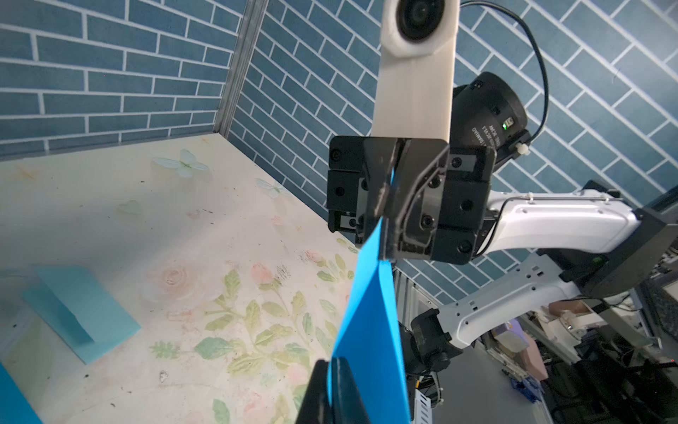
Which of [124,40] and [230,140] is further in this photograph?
[230,140]

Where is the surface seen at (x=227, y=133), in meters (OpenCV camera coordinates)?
(-0.337, -0.283, 0.767)

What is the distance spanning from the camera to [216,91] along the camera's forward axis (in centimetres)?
67.8

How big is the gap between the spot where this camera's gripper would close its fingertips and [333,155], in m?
0.13

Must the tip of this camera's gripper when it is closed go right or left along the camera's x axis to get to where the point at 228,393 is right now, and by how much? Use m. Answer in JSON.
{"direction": "left", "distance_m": 0.142}

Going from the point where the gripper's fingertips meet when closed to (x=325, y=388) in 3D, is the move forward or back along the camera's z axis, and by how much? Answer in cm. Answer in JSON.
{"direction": "back", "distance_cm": 1.7}

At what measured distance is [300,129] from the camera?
0.70m

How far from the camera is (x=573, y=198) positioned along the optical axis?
300 mm

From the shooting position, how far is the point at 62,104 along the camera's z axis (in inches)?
16.25

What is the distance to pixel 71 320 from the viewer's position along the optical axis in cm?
29.0

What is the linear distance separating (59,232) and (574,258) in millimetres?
727

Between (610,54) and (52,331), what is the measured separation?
37.66 inches

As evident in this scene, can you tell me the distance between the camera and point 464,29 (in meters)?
0.50

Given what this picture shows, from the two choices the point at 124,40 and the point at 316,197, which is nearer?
the point at 124,40

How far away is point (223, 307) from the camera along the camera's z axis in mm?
399

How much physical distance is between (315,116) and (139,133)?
0.43m

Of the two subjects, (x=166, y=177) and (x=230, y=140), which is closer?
(x=166, y=177)

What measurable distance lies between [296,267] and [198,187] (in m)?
0.28

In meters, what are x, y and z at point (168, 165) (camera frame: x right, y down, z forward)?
(-0.369, -0.130, 0.537)

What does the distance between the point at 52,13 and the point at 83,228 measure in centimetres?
29.3

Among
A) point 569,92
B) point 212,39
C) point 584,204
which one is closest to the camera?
point 584,204

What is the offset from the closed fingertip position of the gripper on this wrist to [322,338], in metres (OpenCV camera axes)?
(-0.017, 0.153, 0.371)

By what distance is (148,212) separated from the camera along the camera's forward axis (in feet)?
1.44

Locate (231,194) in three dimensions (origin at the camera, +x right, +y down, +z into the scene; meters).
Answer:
(-0.247, -0.075, 0.589)

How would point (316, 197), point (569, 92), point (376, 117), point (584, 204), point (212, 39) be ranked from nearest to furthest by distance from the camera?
point (376, 117) < point (584, 204) < point (569, 92) < point (212, 39) < point (316, 197)

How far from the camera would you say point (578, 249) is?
0.973ft

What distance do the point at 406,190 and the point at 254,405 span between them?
359 mm
